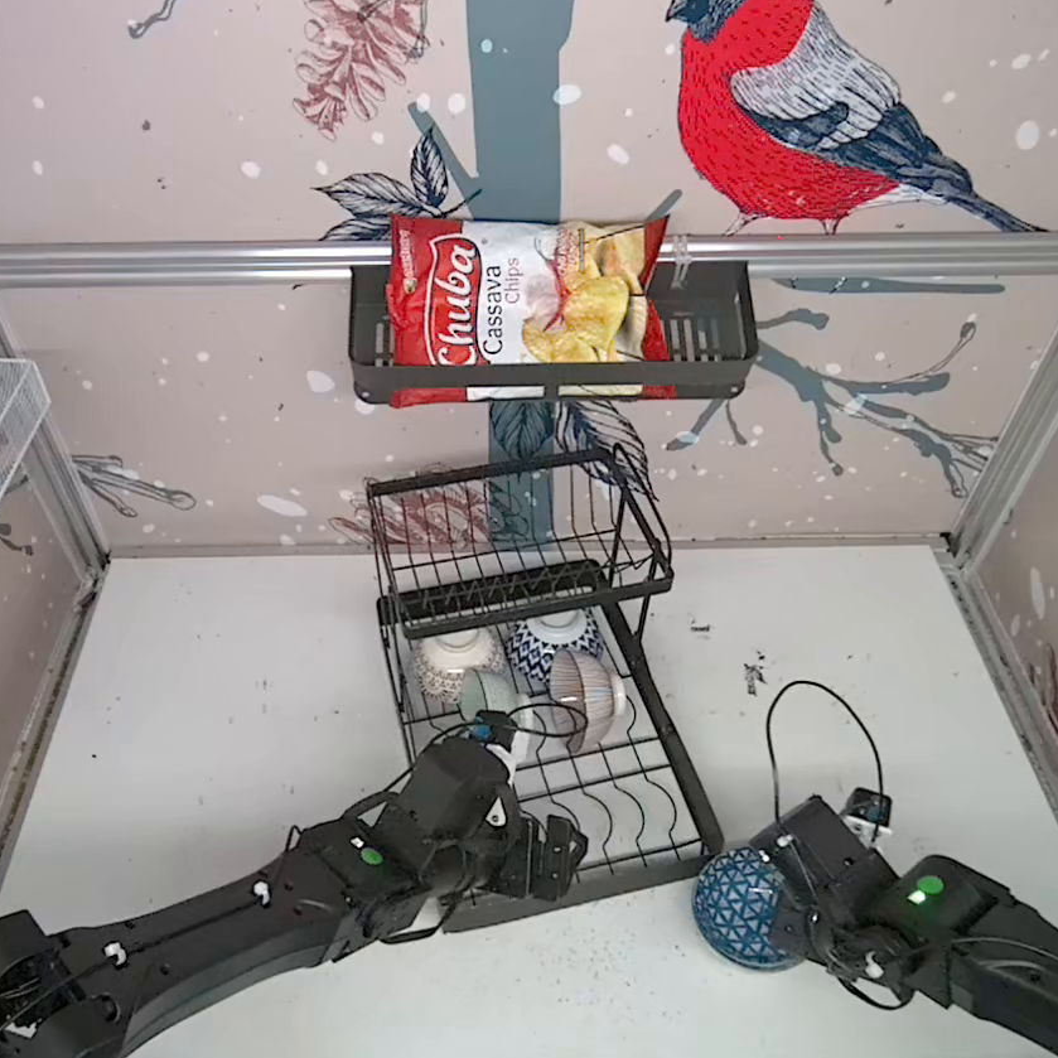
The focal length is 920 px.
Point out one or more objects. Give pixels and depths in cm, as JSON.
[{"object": "white red dotted bowl", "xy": [468, 670], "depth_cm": 103.2}, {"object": "orange and blue patterned bowl", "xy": [536, 645], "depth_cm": 104.6}, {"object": "red cassava chips bag", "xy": [462, 293], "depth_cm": 89.0}]
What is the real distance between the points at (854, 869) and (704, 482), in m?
0.67
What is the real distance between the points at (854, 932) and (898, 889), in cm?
4.4
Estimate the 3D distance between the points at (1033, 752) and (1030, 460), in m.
0.36
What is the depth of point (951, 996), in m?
0.57
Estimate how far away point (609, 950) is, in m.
0.89
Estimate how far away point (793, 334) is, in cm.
104.2
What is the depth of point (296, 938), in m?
0.55
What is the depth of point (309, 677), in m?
1.11
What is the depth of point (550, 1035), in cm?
83.8
